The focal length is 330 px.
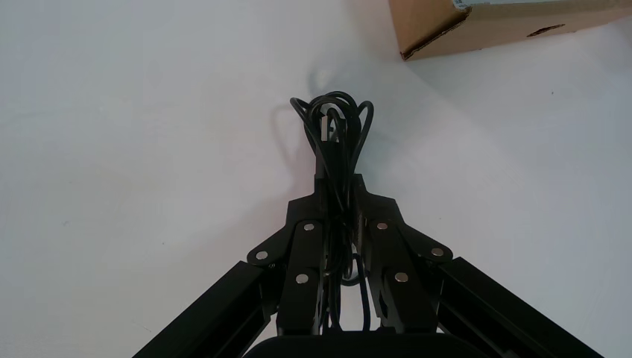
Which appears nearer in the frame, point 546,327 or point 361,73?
point 546,327

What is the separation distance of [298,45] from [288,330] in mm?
136

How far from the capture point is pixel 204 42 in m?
0.152

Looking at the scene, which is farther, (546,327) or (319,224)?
(319,224)

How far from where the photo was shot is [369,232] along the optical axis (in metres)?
0.111

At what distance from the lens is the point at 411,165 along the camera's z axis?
0.178 meters

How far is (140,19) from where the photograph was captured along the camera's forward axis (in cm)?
14.5

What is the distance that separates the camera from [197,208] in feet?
0.515

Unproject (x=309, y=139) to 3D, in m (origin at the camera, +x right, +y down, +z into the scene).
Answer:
(-0.004, -0.022, 0.164)

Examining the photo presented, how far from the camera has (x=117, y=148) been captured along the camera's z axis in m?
0.146

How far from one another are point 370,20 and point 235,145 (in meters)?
0.096

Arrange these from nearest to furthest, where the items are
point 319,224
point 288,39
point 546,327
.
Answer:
1. point 546,327
2. point 319,224
3. point 288,39

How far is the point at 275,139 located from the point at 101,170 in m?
0.080

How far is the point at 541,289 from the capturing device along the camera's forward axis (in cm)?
20.3

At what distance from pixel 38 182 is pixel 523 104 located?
0.255 m

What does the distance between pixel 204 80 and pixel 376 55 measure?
0.291 feet

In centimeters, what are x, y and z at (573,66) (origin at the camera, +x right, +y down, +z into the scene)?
(15.9, -7.2, 20.1)

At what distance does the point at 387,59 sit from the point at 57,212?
174 millimetres

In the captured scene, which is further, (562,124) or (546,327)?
(562,124)

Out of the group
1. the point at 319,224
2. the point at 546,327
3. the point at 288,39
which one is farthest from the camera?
the point at 288,39

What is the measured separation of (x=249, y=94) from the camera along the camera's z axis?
15.9 centimetres

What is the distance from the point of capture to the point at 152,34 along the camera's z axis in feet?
0.482

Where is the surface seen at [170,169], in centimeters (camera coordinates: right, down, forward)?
(-6.9, -0.6, 15.2)
